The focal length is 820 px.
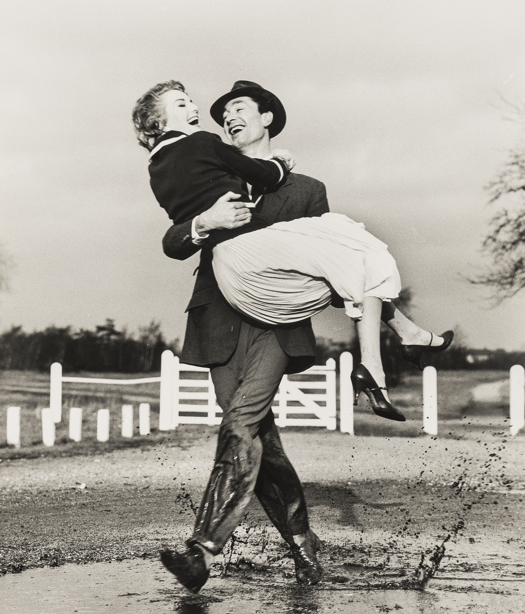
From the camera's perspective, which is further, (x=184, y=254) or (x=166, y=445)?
(x=166, y=445)

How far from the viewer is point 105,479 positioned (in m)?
8.20

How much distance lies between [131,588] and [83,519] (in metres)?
2.34

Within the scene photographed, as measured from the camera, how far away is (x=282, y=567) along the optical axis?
4.05 m

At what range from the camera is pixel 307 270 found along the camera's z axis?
126 inches

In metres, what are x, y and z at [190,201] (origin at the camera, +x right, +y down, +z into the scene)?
(-0.29, -0.42, 3.28)

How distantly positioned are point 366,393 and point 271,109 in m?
1.30

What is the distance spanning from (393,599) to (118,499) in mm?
3928

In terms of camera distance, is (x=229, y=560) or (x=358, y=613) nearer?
(x=358, y=613)

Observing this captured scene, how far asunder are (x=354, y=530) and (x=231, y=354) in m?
2.45

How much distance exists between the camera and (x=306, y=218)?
328cm

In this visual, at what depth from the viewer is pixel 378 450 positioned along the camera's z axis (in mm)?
10141

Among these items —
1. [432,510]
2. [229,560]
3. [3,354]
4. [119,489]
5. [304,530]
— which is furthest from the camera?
[3,354]

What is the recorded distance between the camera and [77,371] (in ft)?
40.3

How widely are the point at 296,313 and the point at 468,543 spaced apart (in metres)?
2.40

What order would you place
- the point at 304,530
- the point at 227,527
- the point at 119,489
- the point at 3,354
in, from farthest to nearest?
the point at 3,354
the point at 119,489
the point at 304,530
the point at 227,527

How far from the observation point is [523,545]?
4.86m

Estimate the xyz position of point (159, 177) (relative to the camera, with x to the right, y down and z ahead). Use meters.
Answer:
(-0.41, -0.52, 3.27)

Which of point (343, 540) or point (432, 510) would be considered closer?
point (343, 540)

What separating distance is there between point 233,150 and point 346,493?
15.1 feet

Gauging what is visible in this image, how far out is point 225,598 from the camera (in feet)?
11.1

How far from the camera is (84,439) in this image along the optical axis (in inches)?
424

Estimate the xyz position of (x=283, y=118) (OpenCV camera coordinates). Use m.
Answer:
(0.09, -0.81, 3.54)
